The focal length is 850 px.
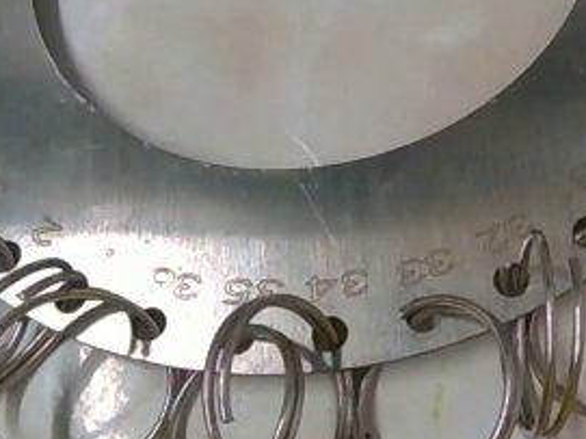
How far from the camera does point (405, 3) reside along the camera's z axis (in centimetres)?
12.3

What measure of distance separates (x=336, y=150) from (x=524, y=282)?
0.104ft

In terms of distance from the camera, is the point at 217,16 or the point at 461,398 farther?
the point at 217,16

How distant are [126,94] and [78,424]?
47 mm

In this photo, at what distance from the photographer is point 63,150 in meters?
0.13

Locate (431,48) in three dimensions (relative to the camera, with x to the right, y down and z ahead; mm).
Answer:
(20, -24, 120)

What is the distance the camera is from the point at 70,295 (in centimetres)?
11.6

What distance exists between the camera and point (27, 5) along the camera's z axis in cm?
13.8

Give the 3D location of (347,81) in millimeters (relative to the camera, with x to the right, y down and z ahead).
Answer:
(8, -20, 121)

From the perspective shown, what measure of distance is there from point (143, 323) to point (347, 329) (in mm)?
26

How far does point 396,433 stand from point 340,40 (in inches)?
2.22

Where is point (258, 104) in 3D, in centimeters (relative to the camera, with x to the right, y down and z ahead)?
(-0.5, -1.6, 12.3)

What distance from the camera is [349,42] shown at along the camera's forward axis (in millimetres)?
123

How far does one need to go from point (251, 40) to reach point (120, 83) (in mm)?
20

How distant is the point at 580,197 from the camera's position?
0.11 meters

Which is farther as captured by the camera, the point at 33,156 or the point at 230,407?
the point at 33,156

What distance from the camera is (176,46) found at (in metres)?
0.13

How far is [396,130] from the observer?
0.12 metres

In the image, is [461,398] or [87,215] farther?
[87,215]

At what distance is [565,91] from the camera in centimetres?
11.1
